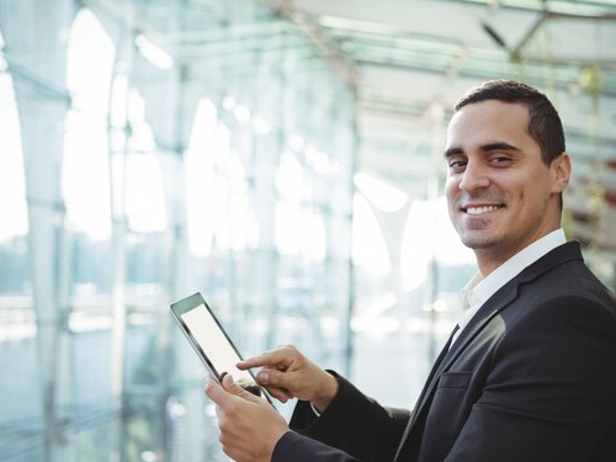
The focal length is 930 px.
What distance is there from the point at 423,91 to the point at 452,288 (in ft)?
13.2

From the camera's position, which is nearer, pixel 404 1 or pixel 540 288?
pixel 540 288

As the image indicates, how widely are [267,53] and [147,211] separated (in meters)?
3.72

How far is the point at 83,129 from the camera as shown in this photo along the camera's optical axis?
5.40 metres

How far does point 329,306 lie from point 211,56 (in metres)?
6.08

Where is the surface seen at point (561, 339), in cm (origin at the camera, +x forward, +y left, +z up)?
(122, -33, -14)

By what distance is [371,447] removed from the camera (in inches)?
67.8

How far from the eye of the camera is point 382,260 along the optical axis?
51.7 feet

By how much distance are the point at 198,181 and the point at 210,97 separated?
0.76 m

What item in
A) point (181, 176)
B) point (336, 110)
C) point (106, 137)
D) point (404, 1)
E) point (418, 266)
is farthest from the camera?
point (418, 266)

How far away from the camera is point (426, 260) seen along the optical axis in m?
15.8

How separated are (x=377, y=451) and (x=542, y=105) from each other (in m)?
0.72

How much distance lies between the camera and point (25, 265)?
4753 mm

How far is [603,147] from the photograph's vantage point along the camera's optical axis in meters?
13.2

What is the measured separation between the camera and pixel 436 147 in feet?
50.9

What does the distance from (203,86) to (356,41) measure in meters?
4.76

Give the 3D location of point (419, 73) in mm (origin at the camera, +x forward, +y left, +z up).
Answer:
(12769, -1533, 2169)

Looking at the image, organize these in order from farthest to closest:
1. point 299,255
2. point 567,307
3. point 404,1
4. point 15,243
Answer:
point 299,255 > point 404,1 > point 15,243 > point 567,307

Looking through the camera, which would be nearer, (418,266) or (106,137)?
(106,137)

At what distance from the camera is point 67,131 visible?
5201mm

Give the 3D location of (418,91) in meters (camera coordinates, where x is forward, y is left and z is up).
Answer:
(13.17, -1.56, 1.97)

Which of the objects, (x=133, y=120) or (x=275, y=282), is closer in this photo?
(x=133, y=120)

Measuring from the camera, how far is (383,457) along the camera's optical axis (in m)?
1.75
